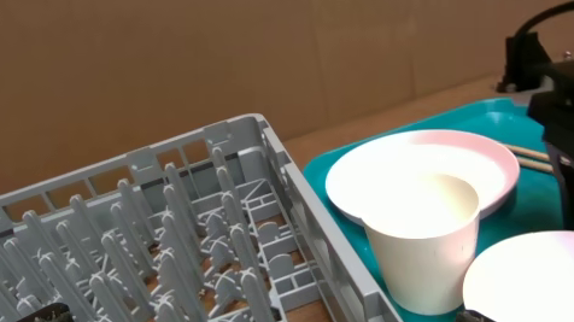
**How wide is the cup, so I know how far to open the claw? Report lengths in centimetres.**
Around 6.3 centimetres

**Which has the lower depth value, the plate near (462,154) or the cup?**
The cup

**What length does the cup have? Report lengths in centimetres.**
Around 9.9 centimetres

